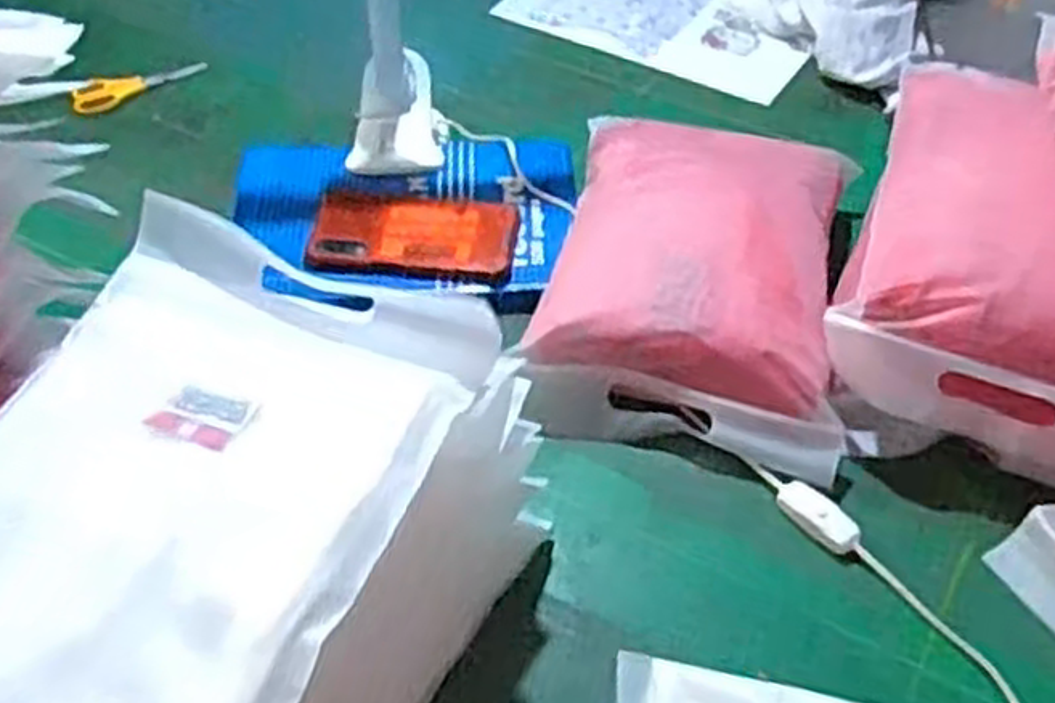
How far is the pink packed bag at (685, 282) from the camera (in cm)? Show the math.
Opposite edges: (755, 135), (755, 464)
Actual span across the line of sight ≈ 24.6 cm
Span in pixels = 464 − 135 = 329 px
Focal length ≈ 1120 px
Depth = focal length × actual span / span in pixels = 1120 × 24.6 / 329 = 83.7 cm
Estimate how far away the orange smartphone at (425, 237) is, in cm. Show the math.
Opposite edges: (310, 229), (516, 244)
Actual span across the line of sight ≈ 16.3 cm
Span in pixels = √((516 − 310)² + (244 − 229)²) = 207 px
Depth = focal length × actual span / span in pixels = 1120 × 16.3 / 207 = 88.2 cm
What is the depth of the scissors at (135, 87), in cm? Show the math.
Opposite edges: (68, 92), (203, 73)
Actual span across the line of sight ≈ 13.3 cm
Span in pixels = √((203 − 68)² + (92 − 73)²) = 136 px
Depth = focal length × actual span / span in pixels = 1120 × 13.3 / 136 = 109.5 cm
